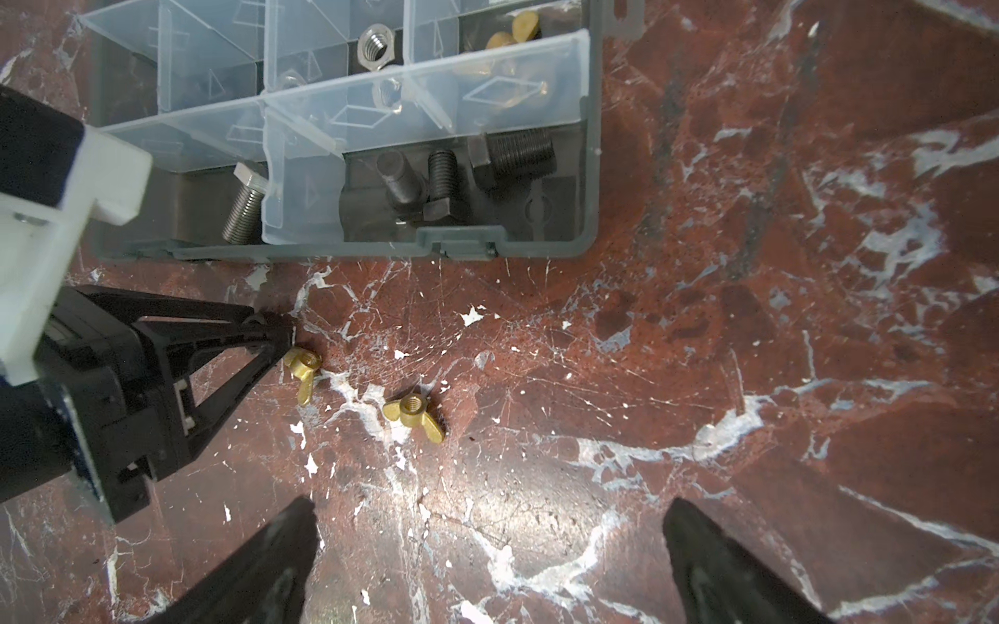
Which horizontal direction does the brass wing nut at pixel (407,410) take toward the silver screw at pixel (244,215) in this image, right or left? left
Straight-line from the fingertips, is the brass-yellow nut at pixel (525,29) at most 100 millimetres away? Reply YES or NO. NO
For the brass-yellow nut at pixel (525,29) to reach the silver screw at pixel (244,215), which vertical direction in the image does it need to move? down
Relative to the photo, should the brass wing nut at pixel (407,410) be pushed down or up so it arrives at the silver screw at pixel (244,215)? up
